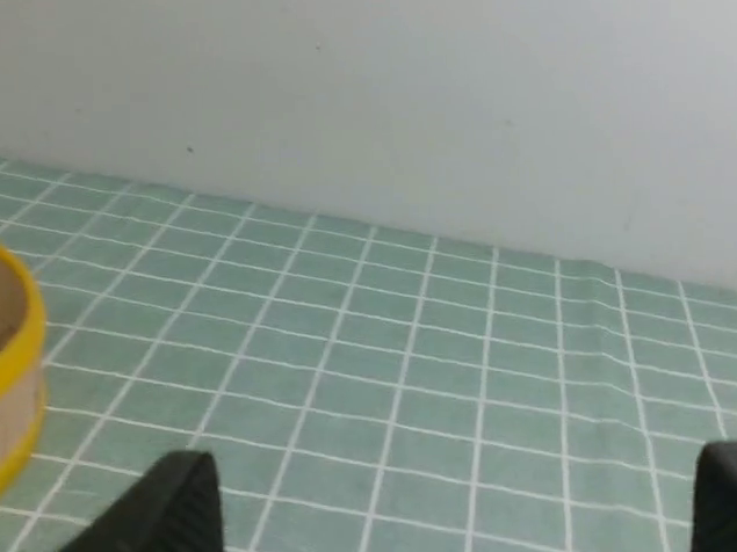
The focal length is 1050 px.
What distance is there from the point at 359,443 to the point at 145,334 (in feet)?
0.52

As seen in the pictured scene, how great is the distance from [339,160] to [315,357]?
0.698ft

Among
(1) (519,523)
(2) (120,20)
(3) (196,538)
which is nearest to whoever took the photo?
(3) (196,538)

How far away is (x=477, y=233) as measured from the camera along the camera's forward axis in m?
0.81

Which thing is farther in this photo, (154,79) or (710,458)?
(154,79)

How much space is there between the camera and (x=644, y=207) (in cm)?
77.4

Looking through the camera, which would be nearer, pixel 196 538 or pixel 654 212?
pixel 196 538

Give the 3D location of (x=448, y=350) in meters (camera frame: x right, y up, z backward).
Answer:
(0.050, -0.047, -0.660)

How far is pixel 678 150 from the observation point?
2.458ft

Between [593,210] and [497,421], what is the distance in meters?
0.25

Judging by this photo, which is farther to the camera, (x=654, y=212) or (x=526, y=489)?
(x=654, y=212)

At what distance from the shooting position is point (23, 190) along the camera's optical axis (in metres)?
0.79

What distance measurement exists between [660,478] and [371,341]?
194 millimetres

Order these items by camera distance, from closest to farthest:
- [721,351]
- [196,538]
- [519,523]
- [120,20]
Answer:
[196,538] → [519,523] → [721,351] → [120,20]

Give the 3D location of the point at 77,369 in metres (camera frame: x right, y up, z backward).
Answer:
(-0.160, -0.051, -0.590)

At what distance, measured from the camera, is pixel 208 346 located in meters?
0.63

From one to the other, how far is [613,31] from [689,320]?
210mm

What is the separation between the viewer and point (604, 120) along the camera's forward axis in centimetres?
74.6

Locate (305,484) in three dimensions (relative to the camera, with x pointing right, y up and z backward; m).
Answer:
(-0.031, -0.102, -0.522)

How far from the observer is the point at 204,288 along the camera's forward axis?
0.69 m

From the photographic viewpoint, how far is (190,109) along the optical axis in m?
0.80

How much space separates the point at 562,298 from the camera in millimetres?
747

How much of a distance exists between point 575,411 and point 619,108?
9.61 inches
